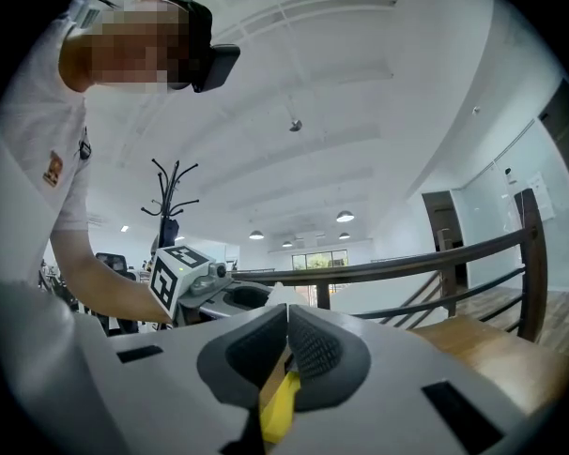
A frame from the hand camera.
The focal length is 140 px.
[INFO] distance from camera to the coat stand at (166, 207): 0.78 m
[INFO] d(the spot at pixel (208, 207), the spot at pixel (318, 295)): 6.12 m
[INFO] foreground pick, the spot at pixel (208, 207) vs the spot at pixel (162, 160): The spot at pixel (162, 160)
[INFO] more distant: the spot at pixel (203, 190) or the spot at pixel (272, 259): The spot at pixel (272, 259)
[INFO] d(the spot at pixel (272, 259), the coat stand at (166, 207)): 7.96 m
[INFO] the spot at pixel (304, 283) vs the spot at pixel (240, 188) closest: The spot at pixel (304, 283)
